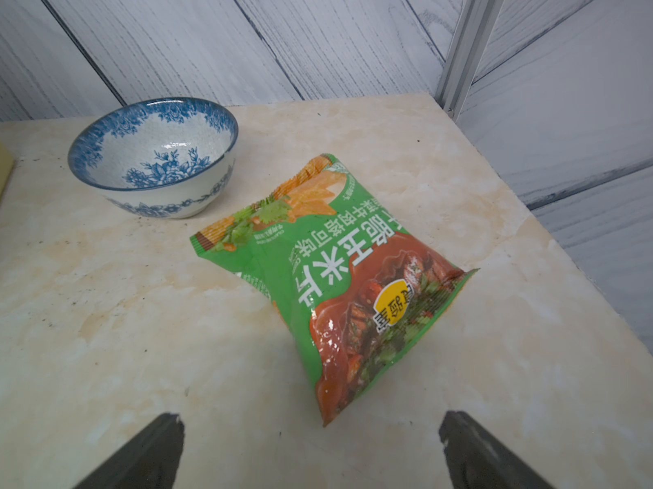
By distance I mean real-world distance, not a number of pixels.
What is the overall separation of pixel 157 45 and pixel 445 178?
1.122ft

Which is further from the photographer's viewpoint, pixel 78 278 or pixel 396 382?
pixel 78 278

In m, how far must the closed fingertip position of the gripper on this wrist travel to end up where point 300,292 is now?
0.054

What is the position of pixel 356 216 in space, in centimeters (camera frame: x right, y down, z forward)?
(1.6, -1.4, 15.7)

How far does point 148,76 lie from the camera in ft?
1.072

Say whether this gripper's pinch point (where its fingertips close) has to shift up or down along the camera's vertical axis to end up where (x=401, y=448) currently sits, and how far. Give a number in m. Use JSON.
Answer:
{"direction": "down", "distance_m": 0.042}

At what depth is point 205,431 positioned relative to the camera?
136 millimetres

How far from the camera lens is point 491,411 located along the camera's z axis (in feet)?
0.493

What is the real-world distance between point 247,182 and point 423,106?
25.5 centimetres

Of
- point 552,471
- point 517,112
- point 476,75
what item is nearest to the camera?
point 552,471

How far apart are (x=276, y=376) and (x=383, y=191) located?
0.176 m

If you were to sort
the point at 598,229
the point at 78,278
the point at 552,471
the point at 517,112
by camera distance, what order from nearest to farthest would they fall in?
the point at 552,471
the point at 78,278
the point at 598,229
the point at 517,112

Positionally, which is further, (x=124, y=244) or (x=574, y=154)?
(x=574, y=154)

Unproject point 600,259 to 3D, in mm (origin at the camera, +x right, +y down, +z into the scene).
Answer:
(252, 13, 266)

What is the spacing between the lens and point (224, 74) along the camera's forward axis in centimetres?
34.3

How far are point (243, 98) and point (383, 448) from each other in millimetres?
381

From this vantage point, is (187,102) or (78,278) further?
(187,102)

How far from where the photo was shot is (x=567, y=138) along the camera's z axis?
0.285m

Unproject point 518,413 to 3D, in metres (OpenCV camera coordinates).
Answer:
(0.104, 0.086, 0.151)

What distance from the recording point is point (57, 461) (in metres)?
0.125

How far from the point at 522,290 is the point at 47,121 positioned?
20.07 inches

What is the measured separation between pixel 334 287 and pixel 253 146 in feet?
0.712

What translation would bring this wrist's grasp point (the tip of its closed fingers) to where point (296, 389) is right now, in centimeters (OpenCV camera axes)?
(-1.3, 2.2, 5.9)

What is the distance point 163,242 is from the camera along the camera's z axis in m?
0.210

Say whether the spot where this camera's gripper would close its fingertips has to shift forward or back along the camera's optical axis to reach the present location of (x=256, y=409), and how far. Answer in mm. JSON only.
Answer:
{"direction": "forward", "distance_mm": 51}

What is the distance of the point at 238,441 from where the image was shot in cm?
13.4

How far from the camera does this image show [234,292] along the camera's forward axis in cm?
18.6
